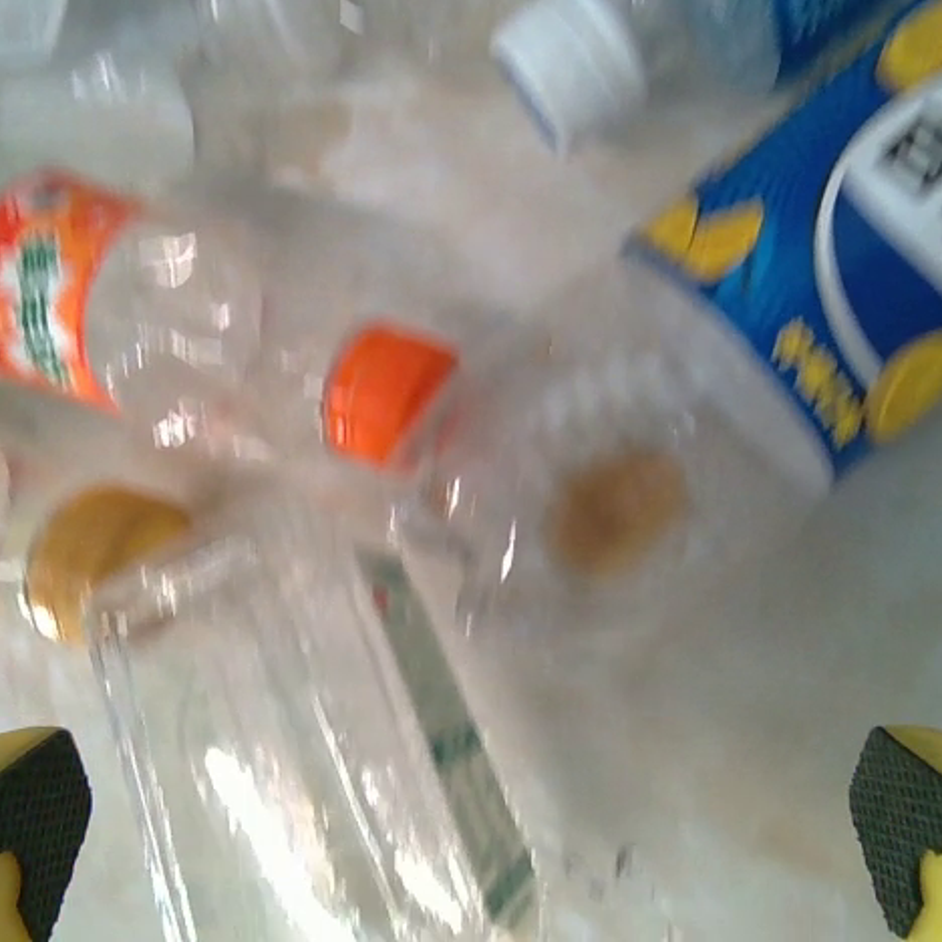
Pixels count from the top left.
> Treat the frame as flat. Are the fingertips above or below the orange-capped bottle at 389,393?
below
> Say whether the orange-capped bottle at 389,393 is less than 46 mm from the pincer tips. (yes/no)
no
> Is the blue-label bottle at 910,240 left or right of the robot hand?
right
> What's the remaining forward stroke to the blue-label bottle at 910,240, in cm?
approximately 4.8 cm
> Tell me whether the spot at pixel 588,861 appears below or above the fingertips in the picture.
below
